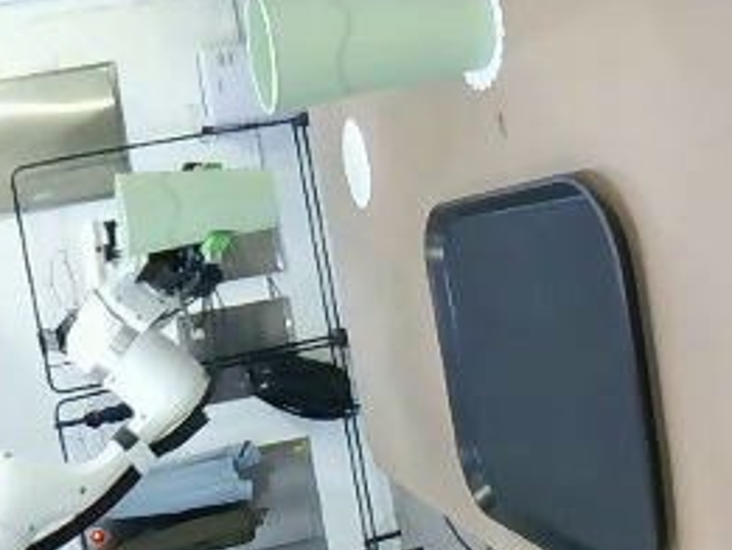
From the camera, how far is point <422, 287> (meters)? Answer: 0.962m
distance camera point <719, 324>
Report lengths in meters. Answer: 0.487m
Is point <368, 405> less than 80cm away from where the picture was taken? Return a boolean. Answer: false
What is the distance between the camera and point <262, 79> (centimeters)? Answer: 70.8cm
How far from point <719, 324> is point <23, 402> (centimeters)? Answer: 414.7cm
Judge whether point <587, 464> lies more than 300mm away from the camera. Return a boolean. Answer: true
